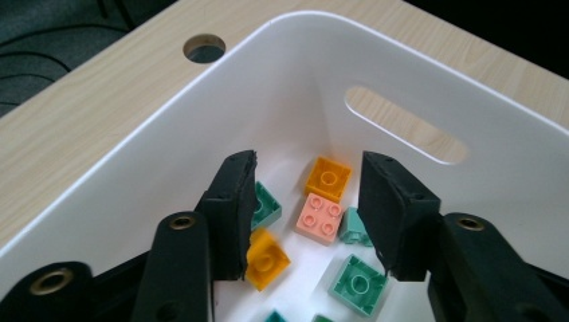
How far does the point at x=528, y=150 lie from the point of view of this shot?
14.8 cm
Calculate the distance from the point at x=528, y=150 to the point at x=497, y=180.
2.8 cm
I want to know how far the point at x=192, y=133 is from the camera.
15.0 cm
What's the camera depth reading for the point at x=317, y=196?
23.9 cm
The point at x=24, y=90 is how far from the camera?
103.6 cm
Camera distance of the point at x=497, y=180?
17.0 cm
